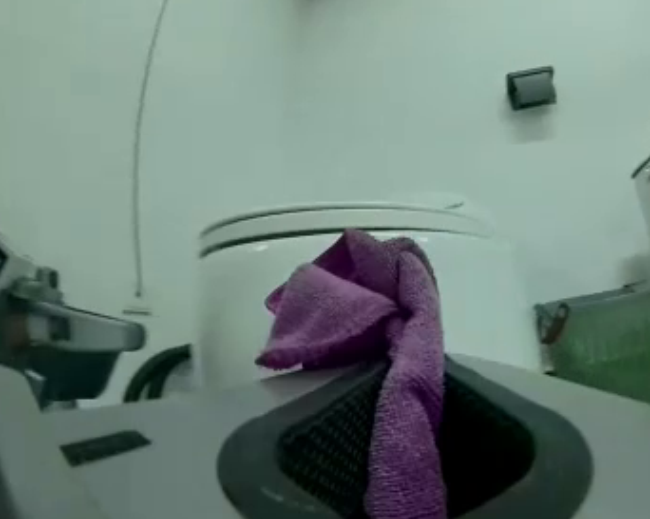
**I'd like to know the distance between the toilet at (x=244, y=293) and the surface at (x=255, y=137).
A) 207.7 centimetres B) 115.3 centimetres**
B) 115.3 centimetres

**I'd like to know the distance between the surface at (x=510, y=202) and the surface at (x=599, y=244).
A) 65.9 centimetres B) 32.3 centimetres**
B) 32.3 centimetres

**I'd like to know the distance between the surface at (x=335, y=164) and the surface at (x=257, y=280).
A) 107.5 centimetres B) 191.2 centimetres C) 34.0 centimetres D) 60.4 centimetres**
A) 107.5 centimetres

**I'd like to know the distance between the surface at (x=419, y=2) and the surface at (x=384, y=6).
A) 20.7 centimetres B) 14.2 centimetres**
A) 20.7 centimetres

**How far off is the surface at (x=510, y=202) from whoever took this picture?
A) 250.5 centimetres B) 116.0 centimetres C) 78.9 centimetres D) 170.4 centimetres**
C) 78.9 centimetres

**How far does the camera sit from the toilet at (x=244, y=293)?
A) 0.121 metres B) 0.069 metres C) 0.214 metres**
C) 0.214 metres

